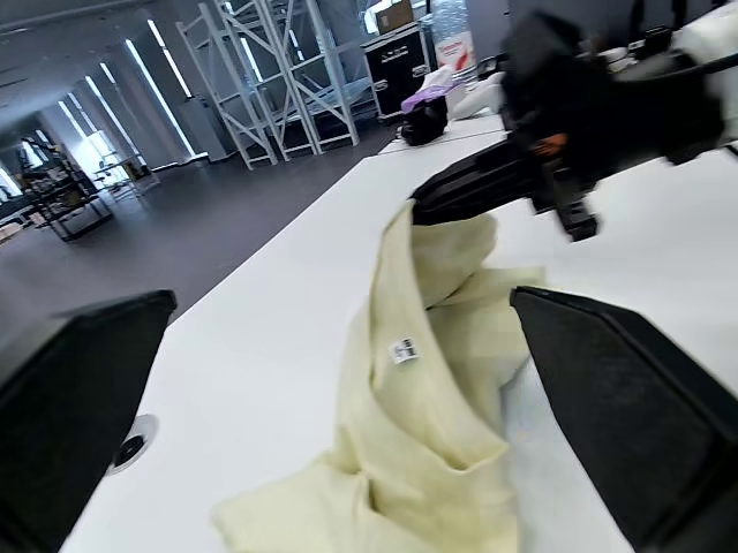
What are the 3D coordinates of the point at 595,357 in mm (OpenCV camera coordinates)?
(43, 12, 66)

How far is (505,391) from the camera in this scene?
25.2 centimetres

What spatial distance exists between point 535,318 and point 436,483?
0.146 m

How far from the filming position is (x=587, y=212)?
0.652 feet

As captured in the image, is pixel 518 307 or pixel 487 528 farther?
pixel 487 528

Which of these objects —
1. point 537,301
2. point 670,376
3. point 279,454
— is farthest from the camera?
point 279,454

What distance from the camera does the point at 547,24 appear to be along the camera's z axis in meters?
0.186

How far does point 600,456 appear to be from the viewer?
67 millimetres

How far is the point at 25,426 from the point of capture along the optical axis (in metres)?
0.051

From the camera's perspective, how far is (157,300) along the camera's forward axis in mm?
87

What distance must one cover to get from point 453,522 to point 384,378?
8.4 cm

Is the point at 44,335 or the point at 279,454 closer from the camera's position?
the point at 44,335

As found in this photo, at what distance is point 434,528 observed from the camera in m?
0.192

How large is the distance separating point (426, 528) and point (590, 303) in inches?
7.02

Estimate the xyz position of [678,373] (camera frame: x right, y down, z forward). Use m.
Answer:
(0.046, 0.012, 0.052)

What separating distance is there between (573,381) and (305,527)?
0.217 meters

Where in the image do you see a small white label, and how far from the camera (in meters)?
(403,349), 0.209 meters

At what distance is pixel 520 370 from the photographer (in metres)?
0.259
